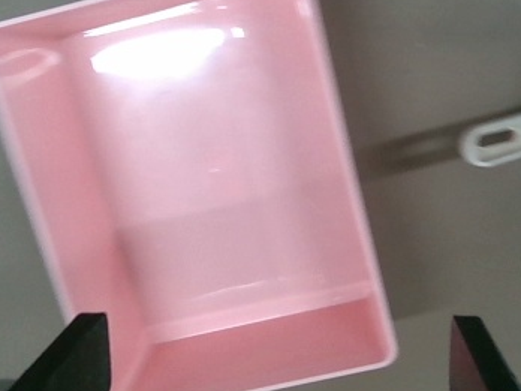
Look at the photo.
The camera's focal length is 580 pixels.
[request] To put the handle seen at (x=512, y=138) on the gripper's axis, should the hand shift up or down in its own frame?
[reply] up
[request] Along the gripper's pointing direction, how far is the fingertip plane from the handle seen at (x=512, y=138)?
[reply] 28.5 cm
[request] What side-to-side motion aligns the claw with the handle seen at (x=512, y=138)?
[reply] 16.1 cm right
